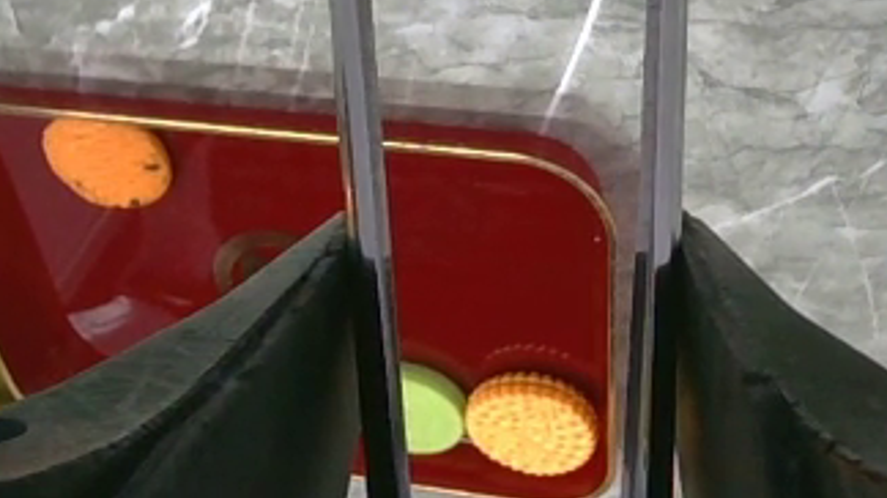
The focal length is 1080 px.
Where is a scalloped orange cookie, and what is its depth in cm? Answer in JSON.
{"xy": [529, 422], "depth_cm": 38.3}
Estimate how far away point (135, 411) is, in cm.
8.1
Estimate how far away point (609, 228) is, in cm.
31.6
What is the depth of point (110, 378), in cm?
8.9
